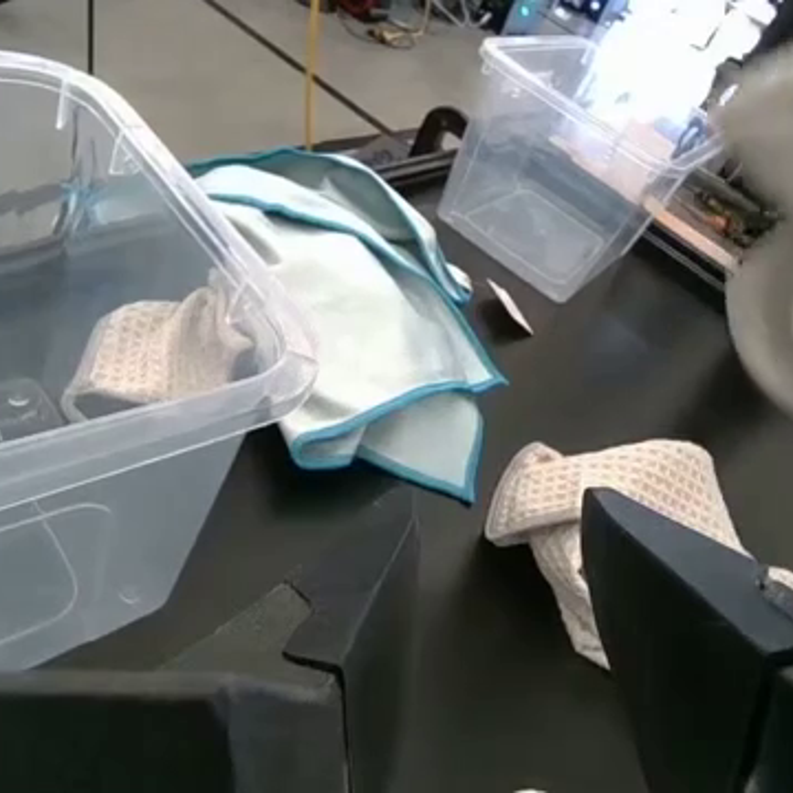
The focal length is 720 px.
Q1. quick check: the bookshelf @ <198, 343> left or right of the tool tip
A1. not in frame

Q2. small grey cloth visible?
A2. yes

